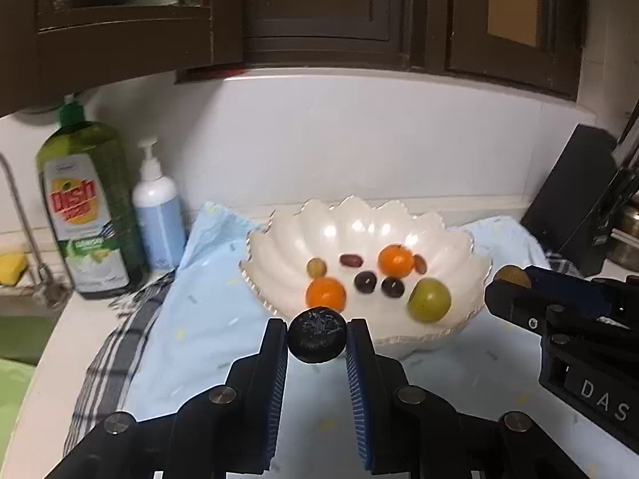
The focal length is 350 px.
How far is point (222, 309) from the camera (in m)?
0.40
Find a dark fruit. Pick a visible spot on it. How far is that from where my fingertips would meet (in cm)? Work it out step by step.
Where the fingertips would meet: at (315, 330), depth ≈ 13.1 cm
Dark fruit: at (316, 334), depth ≈ 12.0 cm
Ahead = object depth - fingertip depth = 12.0 - 13.1 = -1.1 cm
Right of the fingertips ≈ 0.1 cm
Down from the fingertips ≈ -0.1 cm
Total distance = √(ahead² + right² + down²) = √((-1.1)² + 0.1² + (-0.1)²) = 1.1 cm
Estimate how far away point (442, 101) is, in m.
0.47
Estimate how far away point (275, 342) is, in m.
0.10
